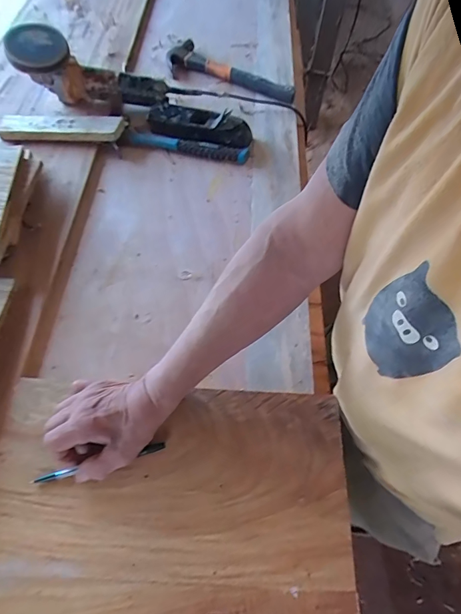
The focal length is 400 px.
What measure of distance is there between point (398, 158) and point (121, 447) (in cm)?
38.2

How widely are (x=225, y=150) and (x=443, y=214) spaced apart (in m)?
0.616

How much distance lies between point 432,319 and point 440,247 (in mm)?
54

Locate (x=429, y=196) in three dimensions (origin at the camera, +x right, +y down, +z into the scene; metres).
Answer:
(0.119, -0.067, 0.239)

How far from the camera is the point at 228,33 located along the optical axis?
1038 millimetres

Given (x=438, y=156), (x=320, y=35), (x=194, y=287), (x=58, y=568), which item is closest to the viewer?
(x=438, y=156)

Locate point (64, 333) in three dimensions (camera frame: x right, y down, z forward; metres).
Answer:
(-0.234, 0.037, 0.560)

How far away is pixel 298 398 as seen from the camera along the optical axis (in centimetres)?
52.2

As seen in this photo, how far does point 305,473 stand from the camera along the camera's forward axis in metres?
0.471

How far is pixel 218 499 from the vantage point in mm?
454

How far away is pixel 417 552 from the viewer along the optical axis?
24.53 inches

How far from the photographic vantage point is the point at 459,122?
0.216 metres

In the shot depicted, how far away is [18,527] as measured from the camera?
0.433 m

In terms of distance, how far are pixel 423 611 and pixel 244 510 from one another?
100.9cm

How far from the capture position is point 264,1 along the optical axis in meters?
1.184

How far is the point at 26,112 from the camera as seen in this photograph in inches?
31.20

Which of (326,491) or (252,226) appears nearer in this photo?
(326,491)

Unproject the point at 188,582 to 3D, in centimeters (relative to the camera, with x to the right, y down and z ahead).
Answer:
(-4.4, 28.6, 41.3)

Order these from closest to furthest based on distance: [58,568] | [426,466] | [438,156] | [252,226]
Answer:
[438,156]
[426,466]
[58,568]
[252,226]

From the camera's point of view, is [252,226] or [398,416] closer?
[398,416]

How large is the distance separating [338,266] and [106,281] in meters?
0.367

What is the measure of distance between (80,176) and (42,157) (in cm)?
7.1

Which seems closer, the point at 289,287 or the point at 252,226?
the point at 289,287
